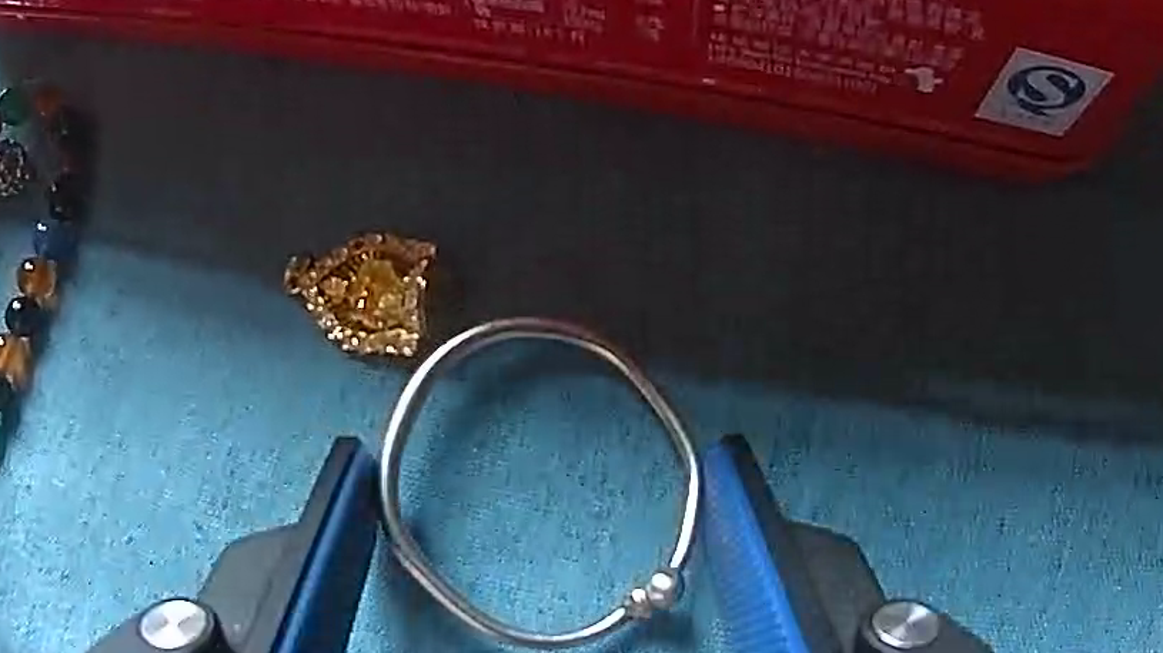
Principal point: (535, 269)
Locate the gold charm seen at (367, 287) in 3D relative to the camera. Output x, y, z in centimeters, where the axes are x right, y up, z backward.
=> (-2.8, -0.6, -13.7)
